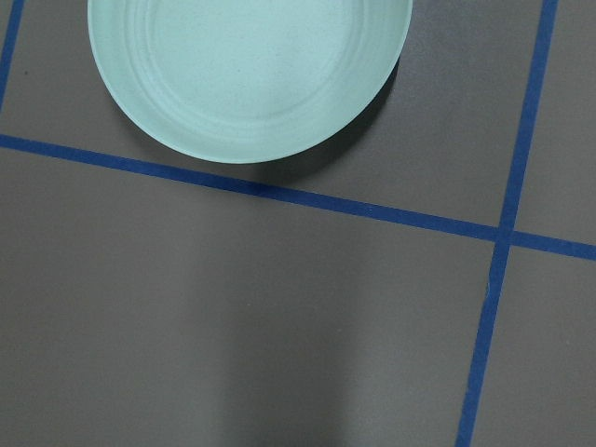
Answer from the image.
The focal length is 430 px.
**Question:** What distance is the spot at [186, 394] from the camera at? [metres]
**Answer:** 0.320 metres

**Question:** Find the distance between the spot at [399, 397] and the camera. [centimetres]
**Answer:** 30.2 centimetres

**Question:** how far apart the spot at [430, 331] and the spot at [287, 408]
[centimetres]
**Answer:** 11.7 centimetres

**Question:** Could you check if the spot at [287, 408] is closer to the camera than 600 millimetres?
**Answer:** yes

